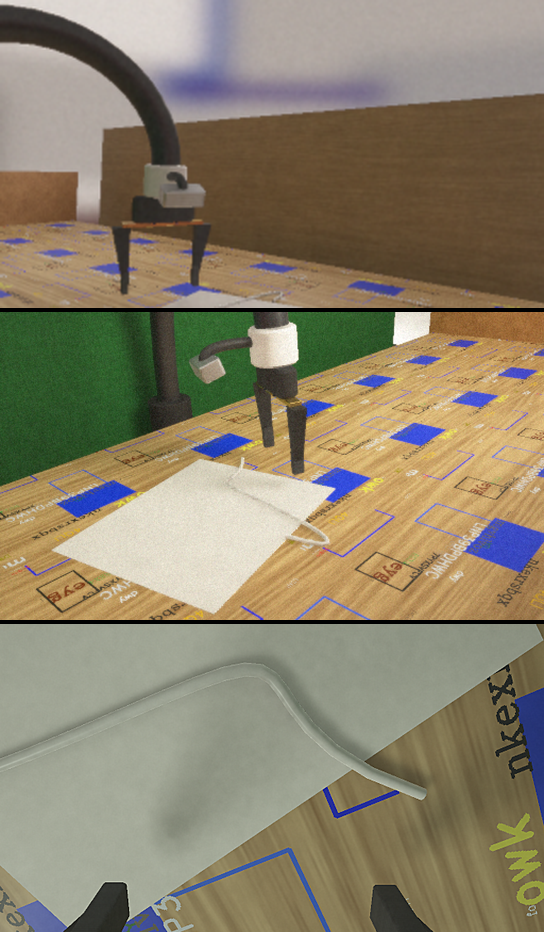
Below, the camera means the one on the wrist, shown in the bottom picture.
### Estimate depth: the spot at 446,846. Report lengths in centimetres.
18.6 cm

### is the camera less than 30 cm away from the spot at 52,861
yep

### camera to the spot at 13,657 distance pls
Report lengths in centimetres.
15.1 cm

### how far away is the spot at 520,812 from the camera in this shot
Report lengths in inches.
7.2 in

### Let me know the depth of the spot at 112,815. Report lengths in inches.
6.8 in

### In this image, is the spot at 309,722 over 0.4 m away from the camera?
nope

